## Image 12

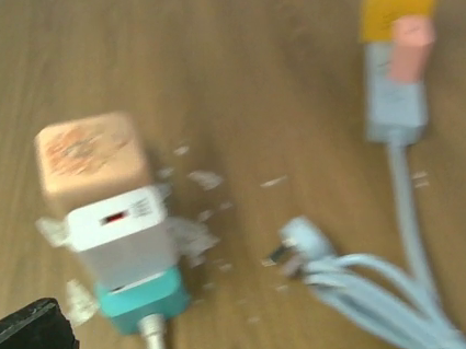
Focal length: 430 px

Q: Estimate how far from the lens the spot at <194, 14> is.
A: 52.0 centimeters.
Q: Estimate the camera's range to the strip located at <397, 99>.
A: 36.1 centimeters.
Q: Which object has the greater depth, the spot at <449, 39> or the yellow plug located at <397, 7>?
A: The spot at <449, 39>.
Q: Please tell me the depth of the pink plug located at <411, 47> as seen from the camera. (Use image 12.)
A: 34.4 centimeters.
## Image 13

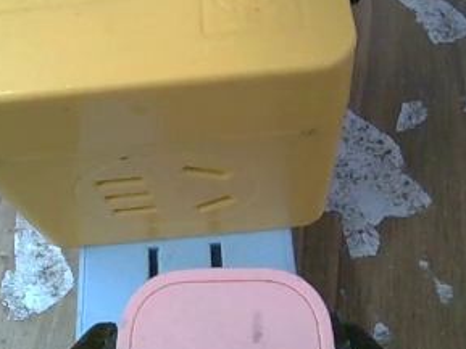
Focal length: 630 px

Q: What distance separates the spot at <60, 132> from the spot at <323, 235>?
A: 8.9 centimeters.
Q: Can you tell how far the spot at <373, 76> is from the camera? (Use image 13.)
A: 17.6 centimeters.
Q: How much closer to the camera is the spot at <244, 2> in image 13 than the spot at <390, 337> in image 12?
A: 16.8 centimeters.
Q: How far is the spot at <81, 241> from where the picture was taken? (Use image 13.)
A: 12.2 centimeters.
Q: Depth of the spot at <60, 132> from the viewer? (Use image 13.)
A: 8.5 centimeters.
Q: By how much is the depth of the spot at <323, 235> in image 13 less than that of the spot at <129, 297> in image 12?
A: 10.6 centimeters.
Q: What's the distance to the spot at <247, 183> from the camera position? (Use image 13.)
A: 10.5 centimeters.
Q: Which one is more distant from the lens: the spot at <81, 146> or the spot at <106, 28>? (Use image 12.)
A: The spot at <106, 28>.
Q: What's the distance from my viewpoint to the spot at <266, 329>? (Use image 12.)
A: 27.4 centimeters.
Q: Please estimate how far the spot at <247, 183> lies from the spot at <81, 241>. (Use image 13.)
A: 3.8 centimeters.
